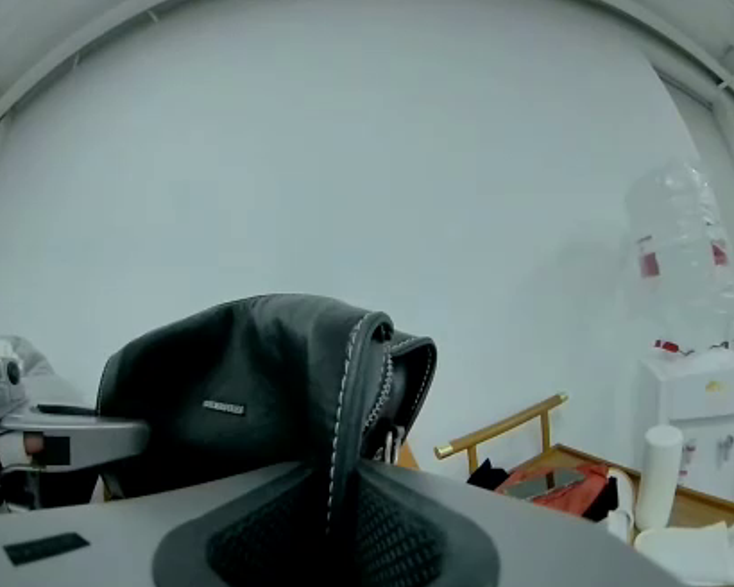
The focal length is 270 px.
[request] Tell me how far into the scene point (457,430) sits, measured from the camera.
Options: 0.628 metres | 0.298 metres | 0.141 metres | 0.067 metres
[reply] 0.628 metres
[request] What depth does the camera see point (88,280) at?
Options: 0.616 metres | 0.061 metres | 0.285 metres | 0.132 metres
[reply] 0.616 metres
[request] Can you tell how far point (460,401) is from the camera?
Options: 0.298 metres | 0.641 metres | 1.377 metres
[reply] 0.641 metres
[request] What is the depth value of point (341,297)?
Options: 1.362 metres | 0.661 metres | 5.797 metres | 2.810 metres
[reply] 0.661 metres
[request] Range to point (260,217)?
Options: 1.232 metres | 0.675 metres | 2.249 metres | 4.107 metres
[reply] 0.675 metres
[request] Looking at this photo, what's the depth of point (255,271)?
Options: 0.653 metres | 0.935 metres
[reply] 0.653 metres
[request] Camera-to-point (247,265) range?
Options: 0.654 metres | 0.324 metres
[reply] 0.654 metres
